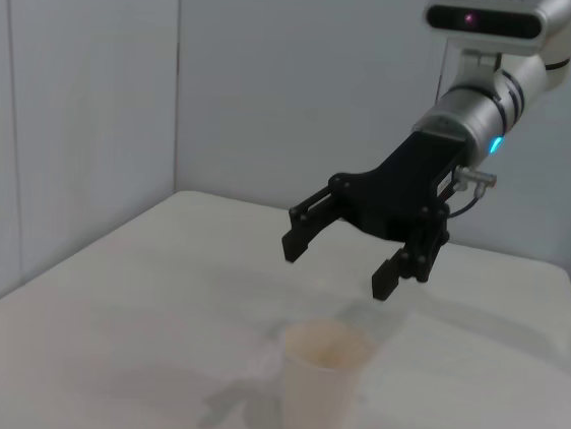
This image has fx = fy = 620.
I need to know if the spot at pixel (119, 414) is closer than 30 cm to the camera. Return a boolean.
false

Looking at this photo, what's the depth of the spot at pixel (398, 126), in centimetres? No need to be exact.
91 cm

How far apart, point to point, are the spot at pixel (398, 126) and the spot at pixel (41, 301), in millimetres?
546 mm

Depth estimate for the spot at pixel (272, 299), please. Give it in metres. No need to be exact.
0.70 m

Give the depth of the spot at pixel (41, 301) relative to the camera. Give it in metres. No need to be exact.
0.64 m

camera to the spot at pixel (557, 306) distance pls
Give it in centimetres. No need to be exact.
78 cm

